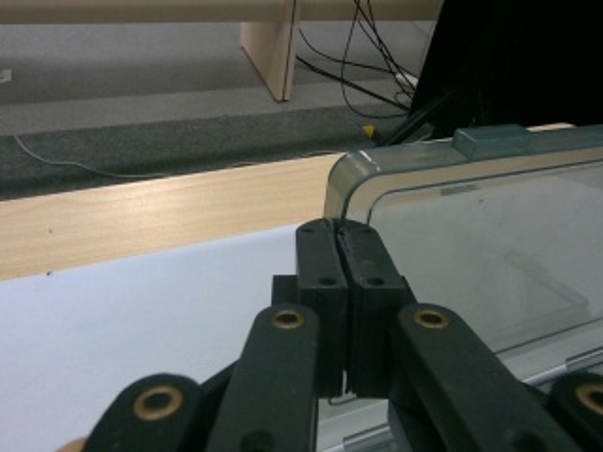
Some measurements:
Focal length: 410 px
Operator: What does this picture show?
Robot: A closed black gripper is held over a desk with a white surface and a clear plastic container on it.
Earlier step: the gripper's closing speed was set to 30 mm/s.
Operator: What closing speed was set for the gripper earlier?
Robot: 30 mm/s
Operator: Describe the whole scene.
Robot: A black gripper with brass-coloured rings at its joints reaches in from the bottom of the view, its fingers together. Below it are a white surface on a light wood desk and a clear plastic container on the right. Beyond the desk are a grey carpeted floor, some loose dark cables and part of another piece of furniture.
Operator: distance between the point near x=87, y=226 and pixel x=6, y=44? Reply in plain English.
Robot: It's about 192.6 centimetres.
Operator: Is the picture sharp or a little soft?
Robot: A little soft and grainy
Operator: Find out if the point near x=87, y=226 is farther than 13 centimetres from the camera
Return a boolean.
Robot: true
